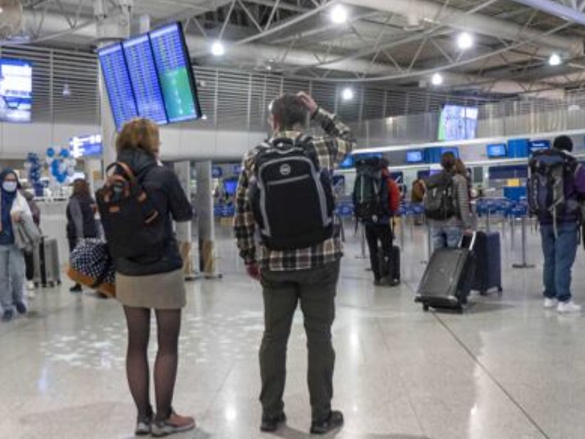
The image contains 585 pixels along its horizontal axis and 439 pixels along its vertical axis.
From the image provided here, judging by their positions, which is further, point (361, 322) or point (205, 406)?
point (361, 322)

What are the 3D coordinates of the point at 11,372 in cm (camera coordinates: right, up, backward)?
(-200, -109, -517)

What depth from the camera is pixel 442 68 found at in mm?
26266

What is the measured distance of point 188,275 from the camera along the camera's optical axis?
10337mm

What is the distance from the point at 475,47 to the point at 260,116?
889 centimetres

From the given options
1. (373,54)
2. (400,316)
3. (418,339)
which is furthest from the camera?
(373,54)

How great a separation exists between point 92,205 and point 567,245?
20.4 feet

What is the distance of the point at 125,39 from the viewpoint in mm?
8656

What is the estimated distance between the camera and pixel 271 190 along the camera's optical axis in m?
3.35

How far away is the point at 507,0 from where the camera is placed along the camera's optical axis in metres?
21.7

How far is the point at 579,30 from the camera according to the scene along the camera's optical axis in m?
26.0

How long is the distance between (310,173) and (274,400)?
1183mm

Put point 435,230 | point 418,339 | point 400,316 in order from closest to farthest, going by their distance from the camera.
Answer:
1. point 418,339
2. point 400,316
3. point 435,230

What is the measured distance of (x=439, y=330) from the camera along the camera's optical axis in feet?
20.5

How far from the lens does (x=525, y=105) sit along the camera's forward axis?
84.5 feet

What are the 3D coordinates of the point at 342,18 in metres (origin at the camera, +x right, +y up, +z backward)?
(1.19, 4.78, -17.50)

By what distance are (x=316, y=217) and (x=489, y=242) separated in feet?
16.9

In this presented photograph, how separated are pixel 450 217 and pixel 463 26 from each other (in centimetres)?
1492

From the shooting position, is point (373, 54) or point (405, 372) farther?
point (373, 54)

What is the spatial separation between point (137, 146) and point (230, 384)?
5.84ft

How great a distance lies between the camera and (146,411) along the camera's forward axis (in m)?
3.69

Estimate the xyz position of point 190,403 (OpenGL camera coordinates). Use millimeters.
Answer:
(-594, -1073, -4195)

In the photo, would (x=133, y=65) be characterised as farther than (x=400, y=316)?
Yes
